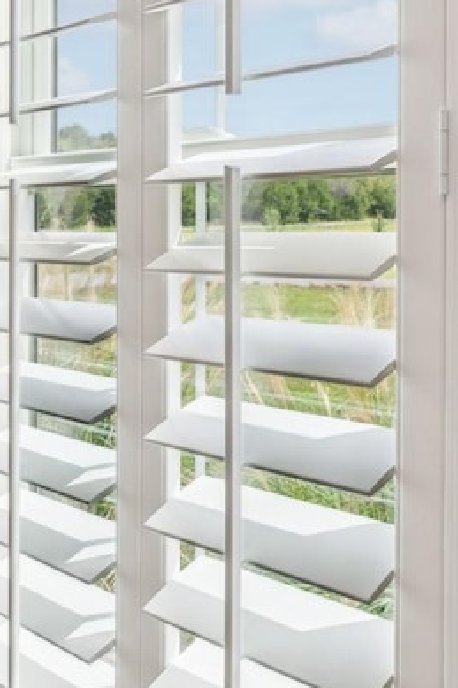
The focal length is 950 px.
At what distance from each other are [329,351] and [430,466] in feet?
0.48

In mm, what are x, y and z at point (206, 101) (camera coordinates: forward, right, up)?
(1126, -28, 292)

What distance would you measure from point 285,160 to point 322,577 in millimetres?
415

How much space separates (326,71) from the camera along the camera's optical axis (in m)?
0.98

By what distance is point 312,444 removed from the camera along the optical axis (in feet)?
3.24

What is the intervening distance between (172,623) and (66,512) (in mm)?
274

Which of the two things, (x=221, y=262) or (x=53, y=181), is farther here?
(x=53, y=181)

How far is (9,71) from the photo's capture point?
1269mm

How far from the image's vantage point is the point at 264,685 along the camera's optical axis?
109 cm

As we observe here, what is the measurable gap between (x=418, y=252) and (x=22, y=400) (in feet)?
2.07

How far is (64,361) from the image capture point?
1.38 metres

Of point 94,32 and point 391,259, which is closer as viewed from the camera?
point 391,259

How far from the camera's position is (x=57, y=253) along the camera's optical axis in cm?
124

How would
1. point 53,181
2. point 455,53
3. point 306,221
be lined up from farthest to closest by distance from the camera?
point 53,181, point 306,221, point 455,53

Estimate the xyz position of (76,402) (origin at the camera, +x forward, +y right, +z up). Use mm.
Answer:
(1242, -200, -74)

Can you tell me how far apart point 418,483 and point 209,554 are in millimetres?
325

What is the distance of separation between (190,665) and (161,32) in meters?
0.75

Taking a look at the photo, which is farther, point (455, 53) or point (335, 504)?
point (335, 504)

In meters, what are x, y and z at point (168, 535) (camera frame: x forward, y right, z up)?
(1.10, -0.07, -0.21)

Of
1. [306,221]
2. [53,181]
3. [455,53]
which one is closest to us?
[455,53]

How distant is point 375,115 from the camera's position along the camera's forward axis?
38.0 inches

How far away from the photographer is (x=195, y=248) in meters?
1.08

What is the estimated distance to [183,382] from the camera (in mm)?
1191
